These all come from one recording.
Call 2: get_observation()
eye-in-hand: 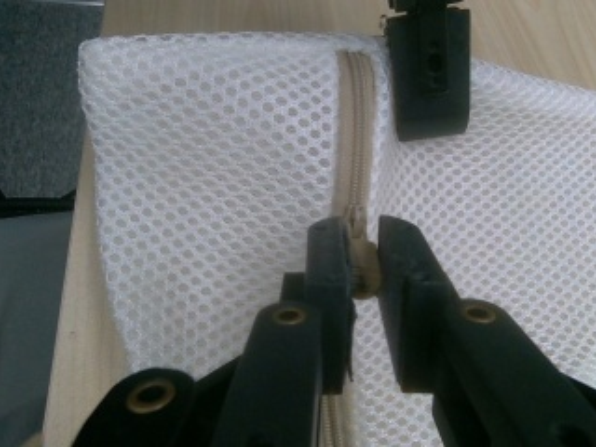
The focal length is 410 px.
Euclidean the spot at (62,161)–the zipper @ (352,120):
0.877 m
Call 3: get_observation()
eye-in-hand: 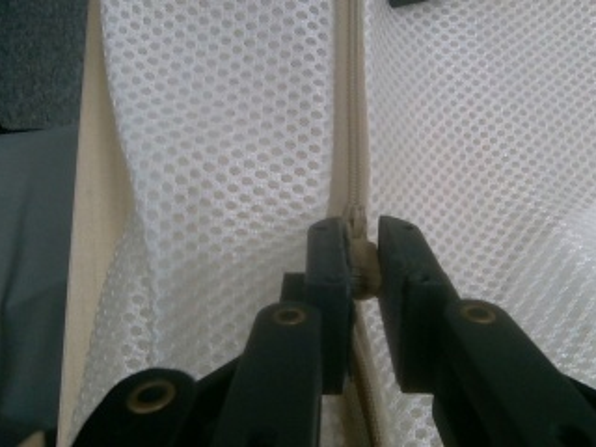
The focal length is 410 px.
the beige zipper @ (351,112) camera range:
0.120 m
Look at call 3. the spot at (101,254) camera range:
0.134 m
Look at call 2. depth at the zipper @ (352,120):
0.118 m
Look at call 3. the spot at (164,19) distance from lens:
0.111 m
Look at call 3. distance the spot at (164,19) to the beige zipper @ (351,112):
0.057 m
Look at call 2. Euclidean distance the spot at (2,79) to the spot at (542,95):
1.070 m
